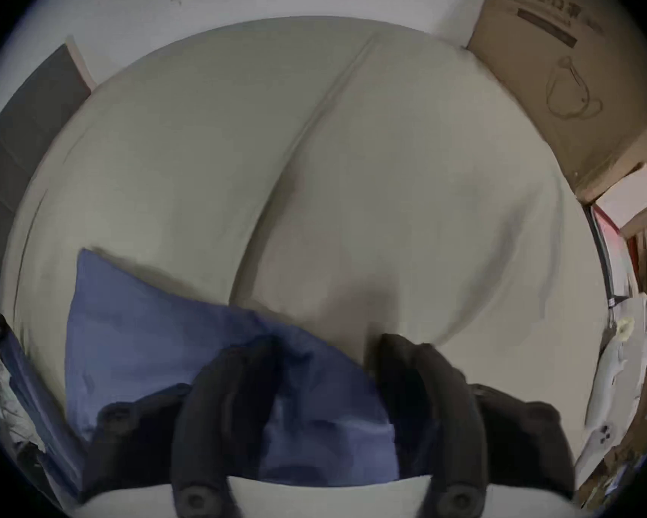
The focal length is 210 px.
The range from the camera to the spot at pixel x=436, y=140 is 13.8cm.
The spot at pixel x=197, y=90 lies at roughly 15.8cm from the camera.
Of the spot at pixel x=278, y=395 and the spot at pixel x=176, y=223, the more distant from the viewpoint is the spot at pixel x=176, y=223.
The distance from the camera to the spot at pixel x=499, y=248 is 11.1cm.
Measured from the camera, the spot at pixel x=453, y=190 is 12.3cm away.
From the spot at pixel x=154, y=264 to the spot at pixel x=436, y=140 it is 22.1cm.
